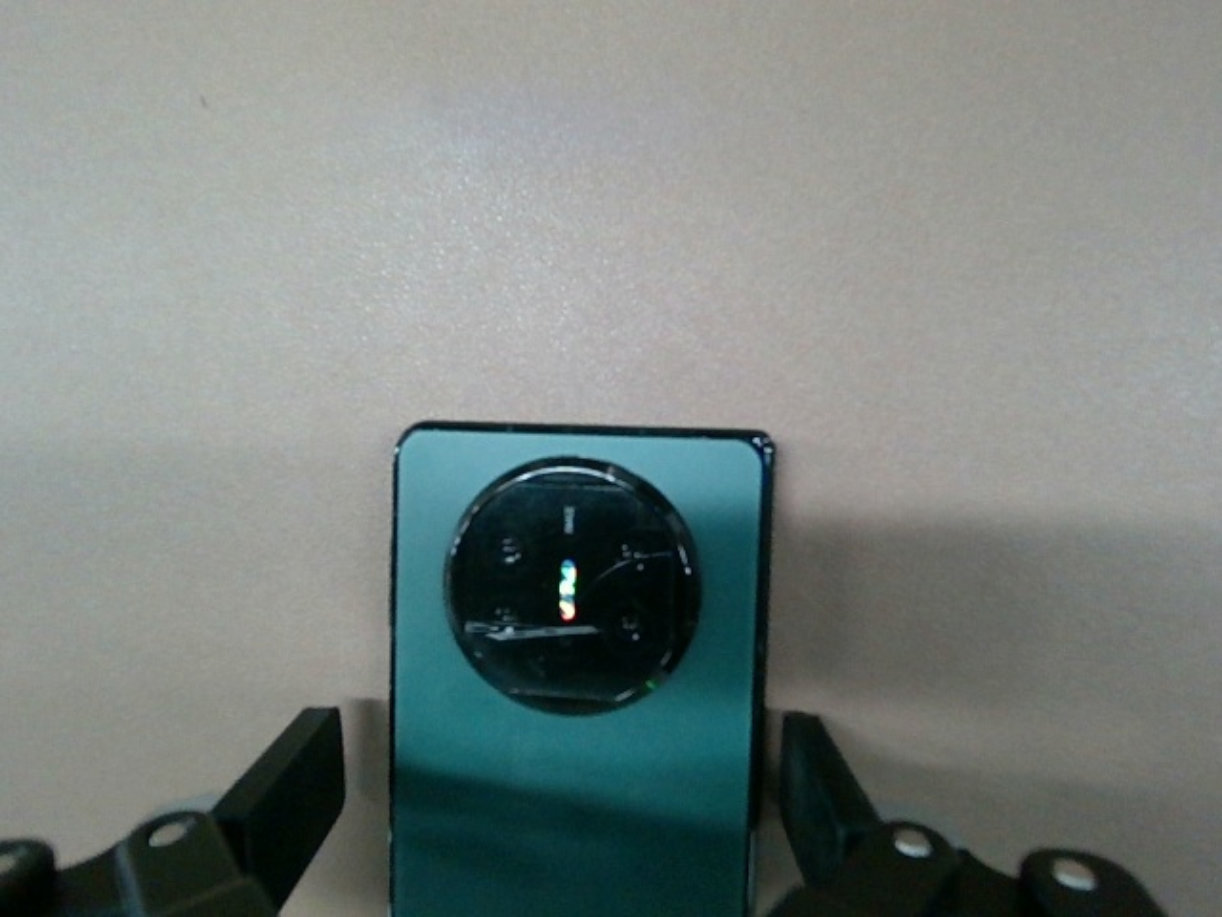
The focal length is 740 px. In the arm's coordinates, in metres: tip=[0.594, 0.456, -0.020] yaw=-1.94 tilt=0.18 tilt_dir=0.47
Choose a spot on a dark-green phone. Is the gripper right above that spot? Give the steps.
Dark-green phone: pixel (573, 765)
Where the gripper would land: (567, 730)
Error right in the image ≈ 0.006 m
Error up in the image ≈ 0.002 m
Image right, in the arm's axes = (cos(yaw), sin(yaw)) = (cos(-1.94), sin(-1.94)) = (-0.361, -0.933)
Image up, in the arm's axes = (-sin(yaw), cos(yaw)) = (0.933, -0.361)
Move = error right * image right + error up * image up = 0.006 * (-0.361, -0.933) + 0.002 * (0.933, -0.361) = (0.000, -0.006) m
New position = tip + move = (0.594, 0.456) + (0.000, -0.006) = (0.594, 0.450) m
Distance to move = sqrt(0.000^2 + (-0.006)^2) = 0.006 m
Lined up (within 0.02 m)? 0.006 < 0.02, so yes
